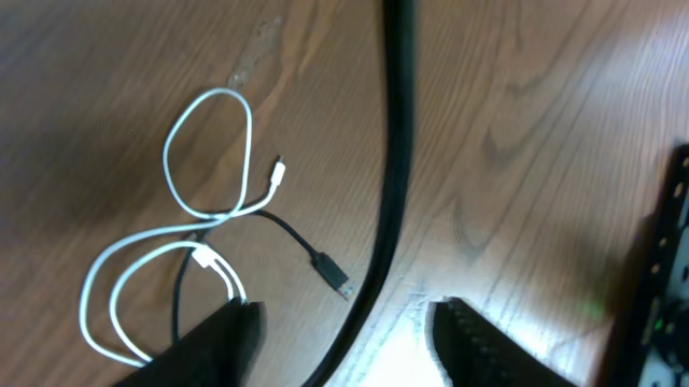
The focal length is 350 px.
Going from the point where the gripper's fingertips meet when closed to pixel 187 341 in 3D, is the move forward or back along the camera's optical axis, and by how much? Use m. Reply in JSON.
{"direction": "back", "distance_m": 0.027}

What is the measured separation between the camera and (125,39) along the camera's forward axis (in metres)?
0.29

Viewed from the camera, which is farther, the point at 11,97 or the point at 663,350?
the point at 663,350

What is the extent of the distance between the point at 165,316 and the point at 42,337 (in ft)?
0.27

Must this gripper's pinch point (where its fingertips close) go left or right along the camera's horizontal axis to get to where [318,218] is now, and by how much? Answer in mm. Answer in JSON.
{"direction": "left", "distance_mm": 24}

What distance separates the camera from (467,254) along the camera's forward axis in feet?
1.04

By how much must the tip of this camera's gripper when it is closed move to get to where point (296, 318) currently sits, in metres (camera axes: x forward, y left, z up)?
(0.188, 0.040, -0.068)

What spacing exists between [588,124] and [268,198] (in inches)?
13.19

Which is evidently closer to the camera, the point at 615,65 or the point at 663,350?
the point at 663,350

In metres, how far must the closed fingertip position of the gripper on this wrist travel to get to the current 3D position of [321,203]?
0.21

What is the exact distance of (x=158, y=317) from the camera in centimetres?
26.6

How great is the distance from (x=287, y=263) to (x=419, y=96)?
0.20 meters

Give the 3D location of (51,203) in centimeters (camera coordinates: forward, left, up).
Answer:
(26.6, 22.7, -0.7)

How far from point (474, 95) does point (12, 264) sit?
0.41m

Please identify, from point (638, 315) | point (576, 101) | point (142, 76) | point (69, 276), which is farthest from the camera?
point (576, 101)

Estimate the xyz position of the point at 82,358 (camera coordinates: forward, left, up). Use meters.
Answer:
(0.253, 0.194, -0.121)

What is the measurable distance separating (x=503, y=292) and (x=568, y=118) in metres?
0.20

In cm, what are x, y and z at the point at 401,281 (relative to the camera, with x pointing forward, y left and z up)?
(30.3, -4.7, -7.6)

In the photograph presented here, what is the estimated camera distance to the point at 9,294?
0.25m

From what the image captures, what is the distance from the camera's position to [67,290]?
10.18 inches

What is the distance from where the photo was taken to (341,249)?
11.75 inches

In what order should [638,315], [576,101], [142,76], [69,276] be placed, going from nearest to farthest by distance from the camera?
1. [69,276]
2. [142,76]
3. [638,315]
4. [576,101]

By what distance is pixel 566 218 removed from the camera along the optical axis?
341mm

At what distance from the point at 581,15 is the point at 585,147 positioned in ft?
0.50

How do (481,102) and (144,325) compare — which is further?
(481,102)

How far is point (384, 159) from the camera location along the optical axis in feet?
1.04

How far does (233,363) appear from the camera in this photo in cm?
8.4
